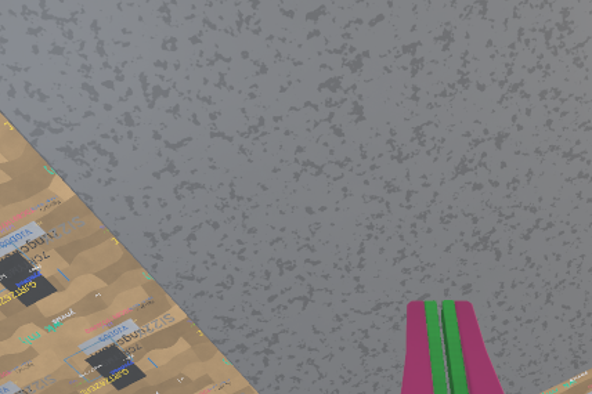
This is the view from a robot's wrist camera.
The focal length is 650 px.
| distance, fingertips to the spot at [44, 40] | 0.245 m |
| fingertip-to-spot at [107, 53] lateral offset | Left: 0.133 m |
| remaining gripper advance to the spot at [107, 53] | 0.191 m |
